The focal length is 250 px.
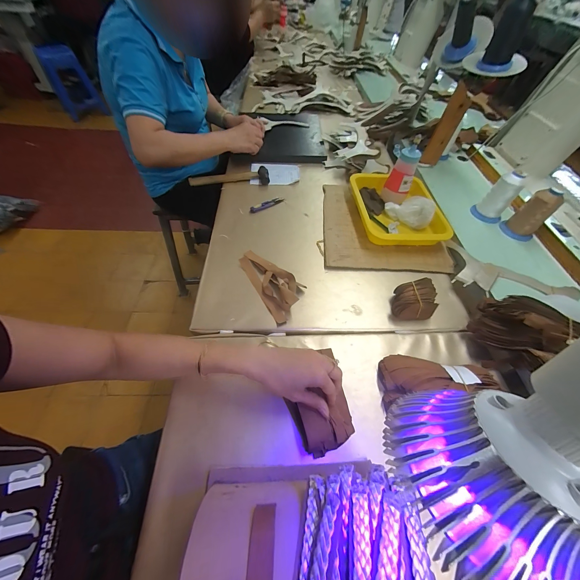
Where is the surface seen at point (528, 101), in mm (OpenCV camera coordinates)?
(644, -509, 665)

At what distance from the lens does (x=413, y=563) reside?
18.6 centimetres

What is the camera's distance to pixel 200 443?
331 millimetres

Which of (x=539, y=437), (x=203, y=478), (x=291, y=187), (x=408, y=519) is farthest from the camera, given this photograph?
(x=291, y=187)

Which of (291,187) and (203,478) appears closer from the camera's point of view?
(203,478)

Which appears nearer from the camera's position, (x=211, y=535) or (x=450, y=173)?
(x=211, y=535)

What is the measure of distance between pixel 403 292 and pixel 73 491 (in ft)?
1.875

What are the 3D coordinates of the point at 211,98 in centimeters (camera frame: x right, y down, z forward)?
(-26.0, -63.2, 81.3)

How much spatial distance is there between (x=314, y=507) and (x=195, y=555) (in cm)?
10.5

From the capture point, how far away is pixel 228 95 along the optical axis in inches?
49.90

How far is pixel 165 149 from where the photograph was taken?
57.6 centimetres

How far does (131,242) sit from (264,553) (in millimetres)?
1590

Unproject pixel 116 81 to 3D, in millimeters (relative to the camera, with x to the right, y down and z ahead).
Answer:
(-369, -444, 524)

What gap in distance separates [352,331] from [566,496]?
0.371 m

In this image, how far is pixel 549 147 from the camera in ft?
2.084

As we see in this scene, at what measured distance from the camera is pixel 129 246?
1.413 metres

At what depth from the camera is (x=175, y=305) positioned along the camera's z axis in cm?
126.9

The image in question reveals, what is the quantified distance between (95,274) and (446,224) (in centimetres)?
162.8

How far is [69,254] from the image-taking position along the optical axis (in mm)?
1384

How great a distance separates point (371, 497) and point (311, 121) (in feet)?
3.258

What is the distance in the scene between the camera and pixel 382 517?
0.649ft

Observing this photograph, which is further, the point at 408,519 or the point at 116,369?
the point at 116,369

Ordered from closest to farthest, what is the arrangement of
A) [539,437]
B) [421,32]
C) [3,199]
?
[539,437]
[421,32]
[3,199]
